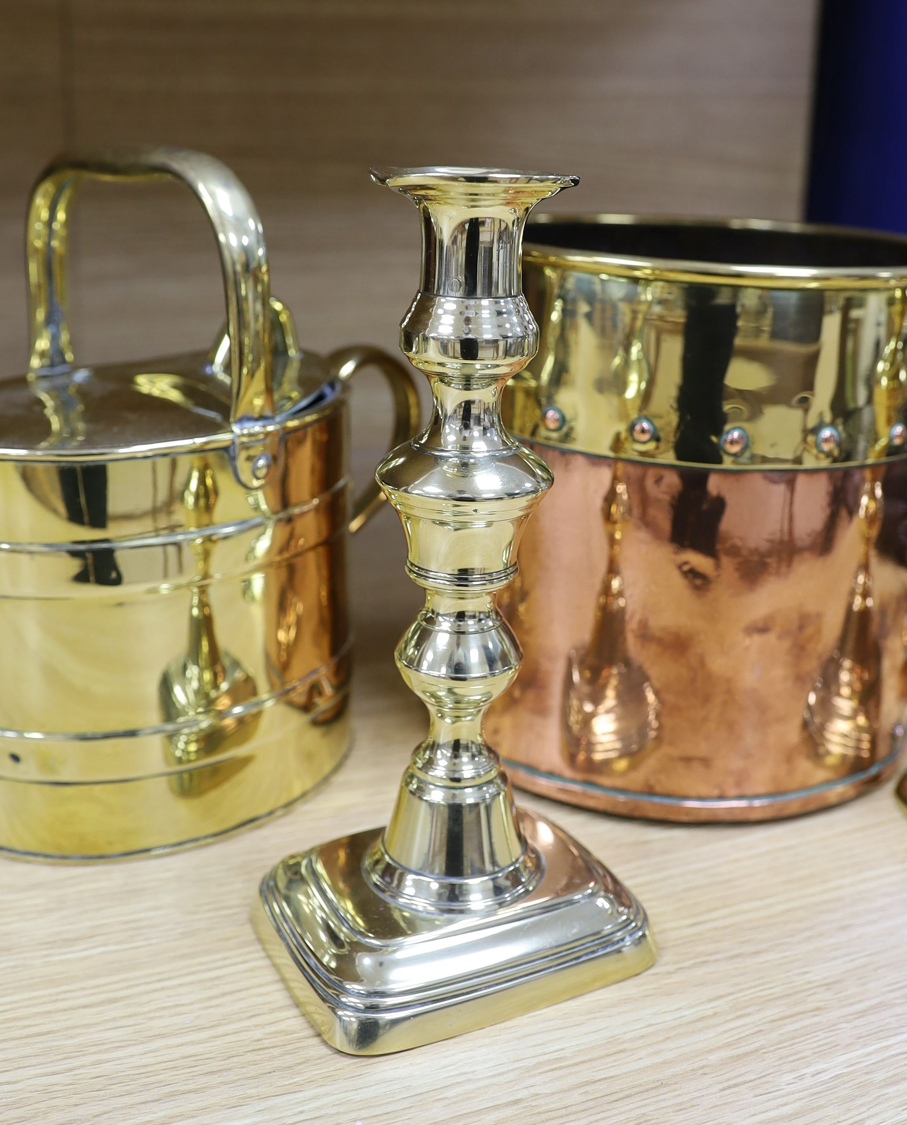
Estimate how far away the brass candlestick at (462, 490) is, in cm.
39.4
